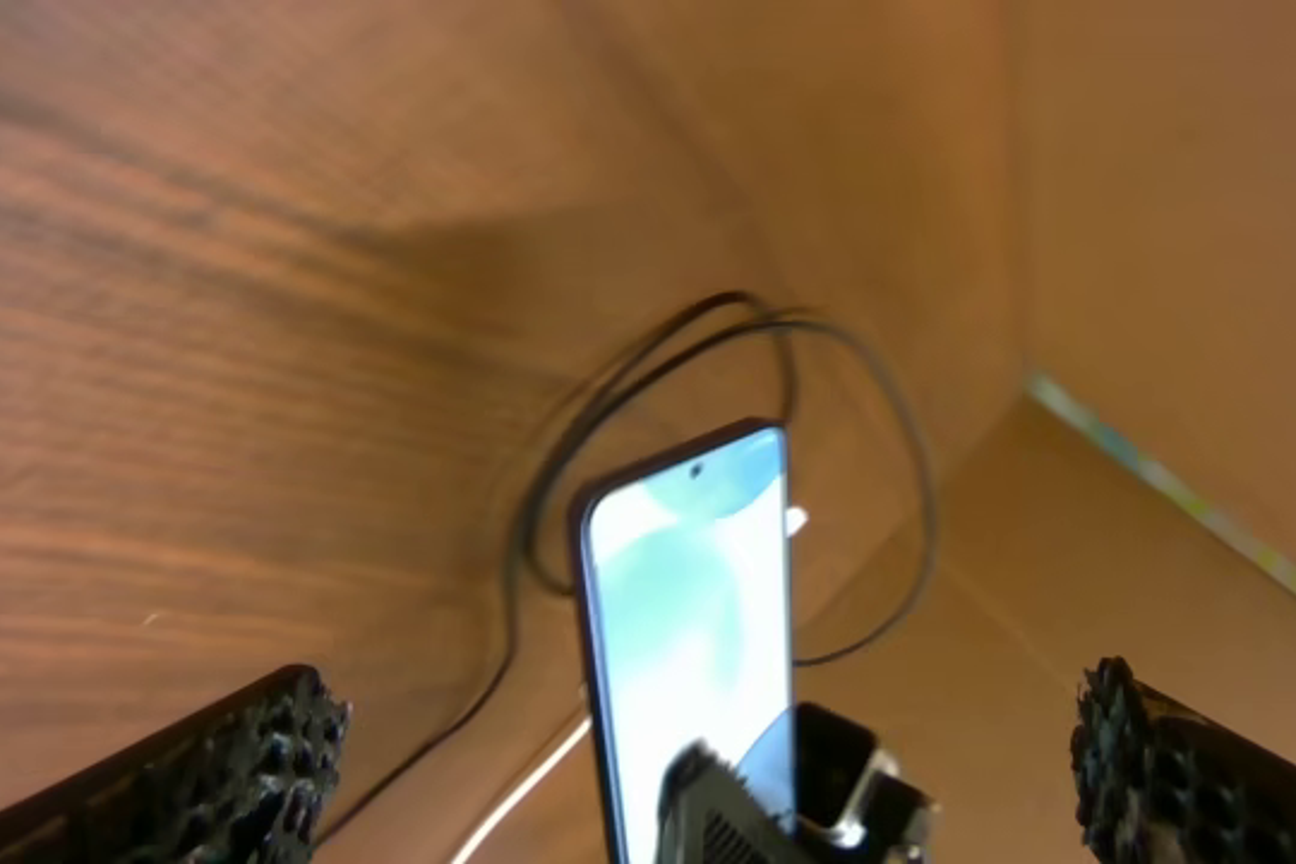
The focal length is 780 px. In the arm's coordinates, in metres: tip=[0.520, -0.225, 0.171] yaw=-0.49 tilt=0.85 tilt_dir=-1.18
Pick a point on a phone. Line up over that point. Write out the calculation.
Phone: at (680, 517)
Spot straight below the gripper: (192, 96)
Error right in the picture ≈ 0.040 m
Error up in the picture ≈ -0.079 m
Picture right, in the arm's axes = (cos(yaw), sin(yaw)) = (cos(-0.49), sin(-0.49)) = (0.882, -0.471)
Picture up, in the arm's axes = (-sin(yaw), cos(yaw)) = (0.471, 0.882)
Move = error right × picture right + error up × picture up = 0.040 × (0.882, -0.471) + (-0.079) × (0.471, 0.882) = (-0.002, -0.089) m
New position = tip + move = (0.520, -0.225) + (-0.002, -0.089) = (0.518, -0.314) m
Distance to move = √((-0.002)² + (-0.089)²) = 0.089 m
Lined up already (within 0.02 m)? 0.089 ≥ 0.02, so no
